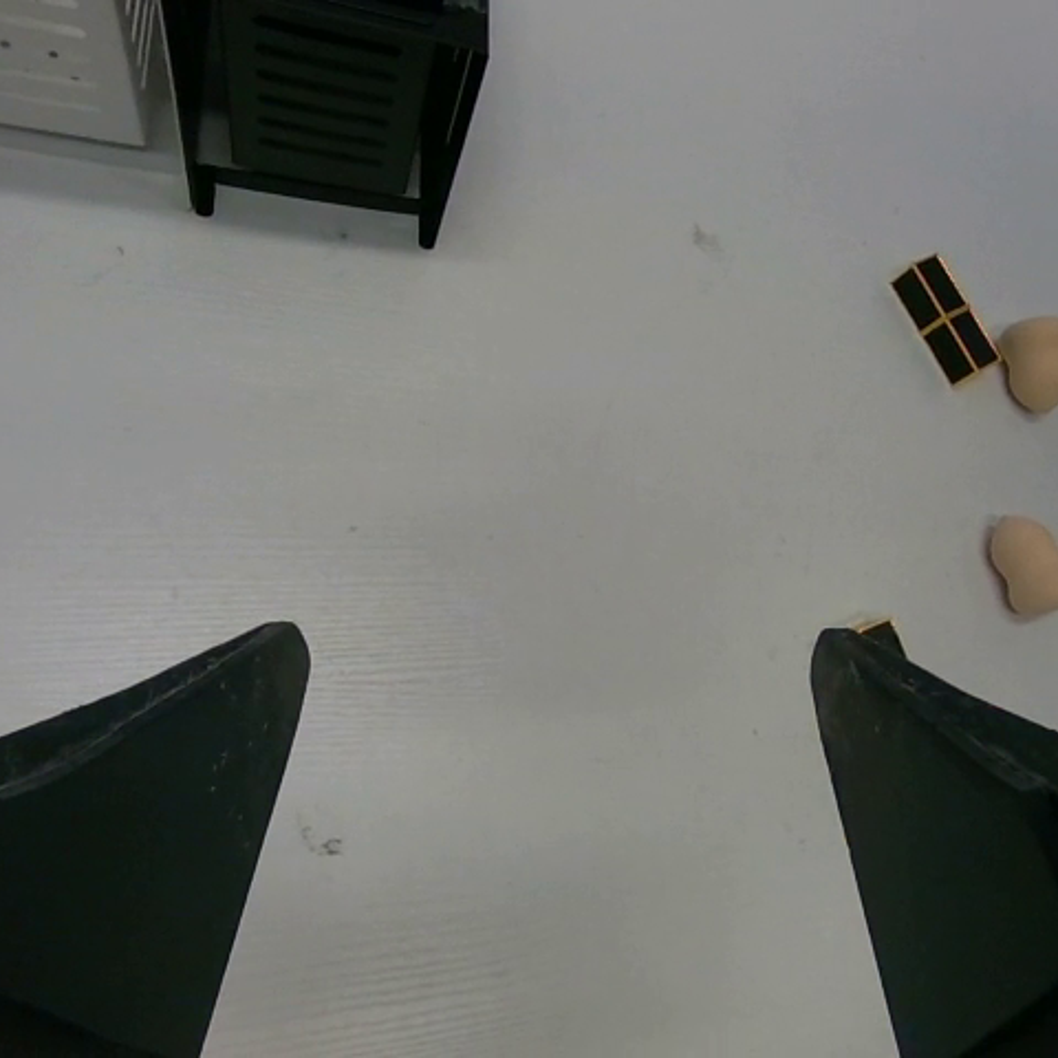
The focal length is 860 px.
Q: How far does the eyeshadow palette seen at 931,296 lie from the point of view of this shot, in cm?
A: The depth is 48.6 cm.
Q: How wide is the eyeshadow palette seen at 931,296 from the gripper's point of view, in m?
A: Best guess: 0.030 m.
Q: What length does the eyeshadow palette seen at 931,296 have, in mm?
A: I'd say 69 mm.
